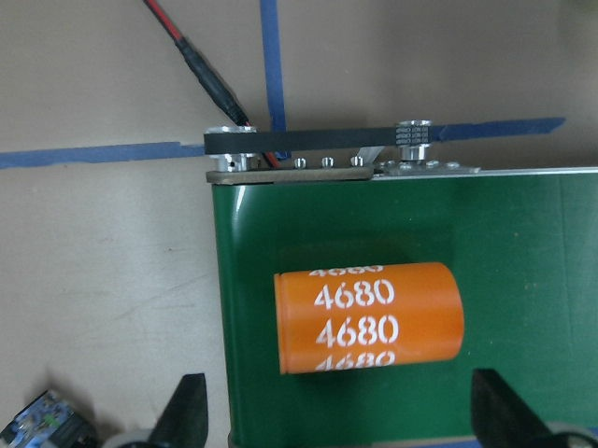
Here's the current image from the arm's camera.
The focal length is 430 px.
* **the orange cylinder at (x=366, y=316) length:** 0.08 m.
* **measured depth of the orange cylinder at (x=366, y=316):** 0.19 m.
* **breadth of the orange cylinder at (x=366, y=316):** 0.04 m.
